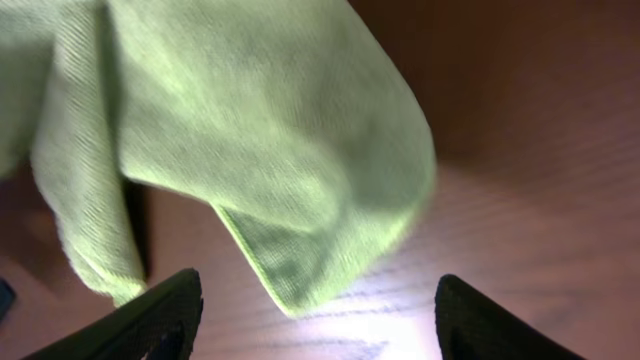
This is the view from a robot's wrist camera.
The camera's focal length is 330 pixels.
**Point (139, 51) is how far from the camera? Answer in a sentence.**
Measured from the camera, point (139, 51) is 15.9 centimetres away.

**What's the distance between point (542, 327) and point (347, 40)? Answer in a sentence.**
Between point (542, 327) and point (347, 40), the distance is 15.5 centimetres.

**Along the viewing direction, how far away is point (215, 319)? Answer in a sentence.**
Looking through the camera, point (215, 319) is about 18.4 centimetres away.

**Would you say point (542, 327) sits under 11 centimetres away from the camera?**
no

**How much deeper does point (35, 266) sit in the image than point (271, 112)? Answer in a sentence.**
The depth offset of point (35, 266) relative to point (271, 112) is 6.4 centimetres.

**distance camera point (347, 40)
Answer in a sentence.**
In this image, the depth of point (347, 40) is roughly 14.4 centimetres.

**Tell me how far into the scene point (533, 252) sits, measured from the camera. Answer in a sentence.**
Relative to the camera, point (533, 252) sits at a depth of 14.0 centimetres.

